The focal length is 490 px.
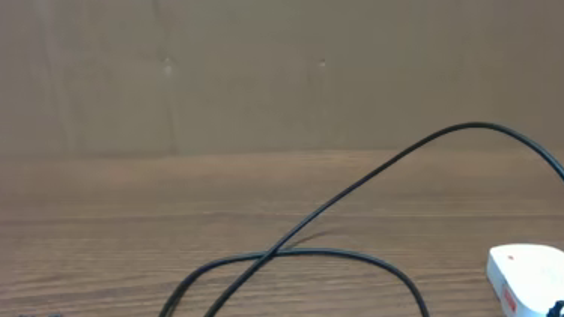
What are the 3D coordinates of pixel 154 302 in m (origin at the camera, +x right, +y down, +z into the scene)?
(-0.100, 0.114, 0.384)

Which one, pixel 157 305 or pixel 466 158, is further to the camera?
pixel 466 158

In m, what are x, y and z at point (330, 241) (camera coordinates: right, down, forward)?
(0.044, 0.076, 0.445)

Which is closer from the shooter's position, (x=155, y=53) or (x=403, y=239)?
(x=403, y=239)

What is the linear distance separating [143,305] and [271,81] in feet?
1.060

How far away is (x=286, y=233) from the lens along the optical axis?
46.2 cm

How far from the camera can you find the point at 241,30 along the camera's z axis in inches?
23.11

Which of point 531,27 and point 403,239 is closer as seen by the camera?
point 403,239

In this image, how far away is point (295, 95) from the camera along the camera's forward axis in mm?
612

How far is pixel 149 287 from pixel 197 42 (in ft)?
1.030

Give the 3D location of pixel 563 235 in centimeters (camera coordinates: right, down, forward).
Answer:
(25.6, 7.0, 43.3)

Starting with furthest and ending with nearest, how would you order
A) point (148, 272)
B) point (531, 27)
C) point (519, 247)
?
point (531, 27) > point (148, 272) > point (519, 247)

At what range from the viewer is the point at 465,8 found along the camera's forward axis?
55.9 centimetres

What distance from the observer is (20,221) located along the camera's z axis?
20.08 inches

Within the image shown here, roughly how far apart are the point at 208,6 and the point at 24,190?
1.001 ft

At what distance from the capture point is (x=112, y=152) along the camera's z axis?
0.659 meters

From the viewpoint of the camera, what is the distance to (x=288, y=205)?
1.674 feet

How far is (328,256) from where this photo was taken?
1.398ft

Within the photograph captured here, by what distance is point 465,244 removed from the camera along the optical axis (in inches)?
16.93

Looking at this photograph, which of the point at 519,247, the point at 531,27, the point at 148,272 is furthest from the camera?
the point at 531,27

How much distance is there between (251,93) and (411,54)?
0.200 meters

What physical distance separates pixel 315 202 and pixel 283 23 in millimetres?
219

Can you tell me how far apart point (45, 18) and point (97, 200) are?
0.236 m
